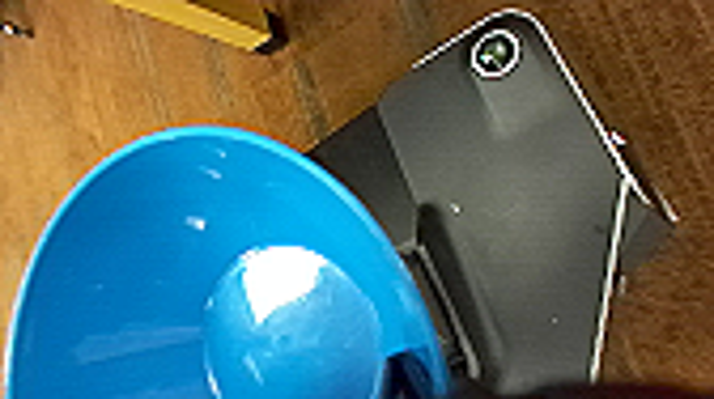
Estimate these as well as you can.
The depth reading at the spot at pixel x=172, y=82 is 130.8cm.
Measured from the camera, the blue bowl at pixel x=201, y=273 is 18.6cm away.
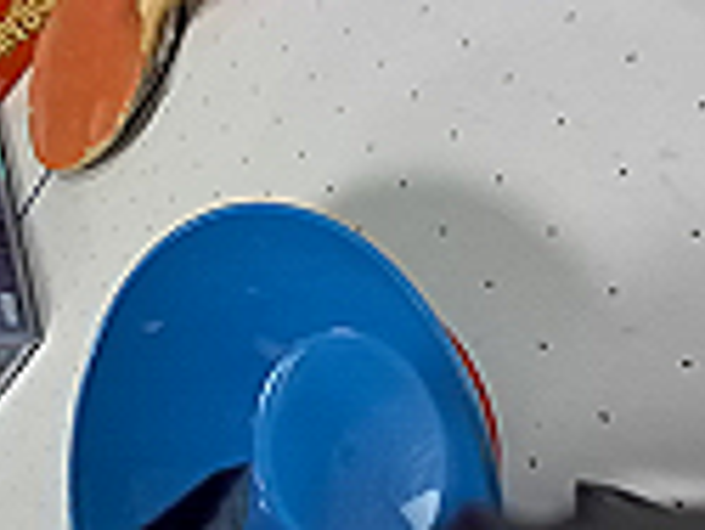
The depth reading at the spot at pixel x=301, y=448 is 18.3cm.
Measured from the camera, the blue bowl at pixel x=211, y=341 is 19.3cm away.
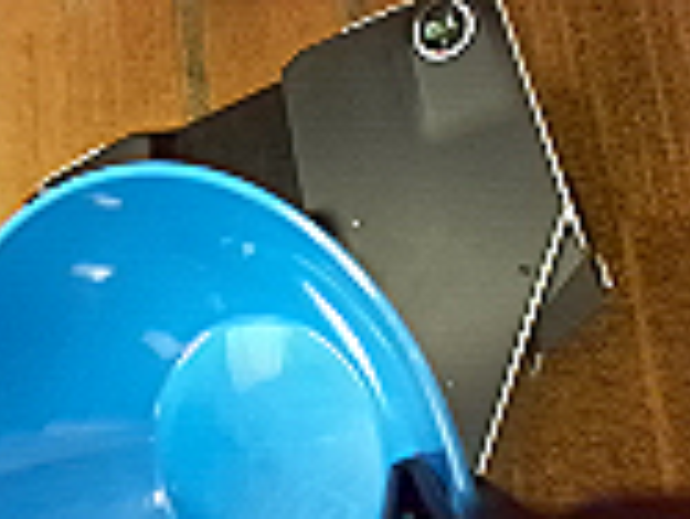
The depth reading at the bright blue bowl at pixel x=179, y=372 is 19.5cm.
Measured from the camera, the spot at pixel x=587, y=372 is 63.0cm away.
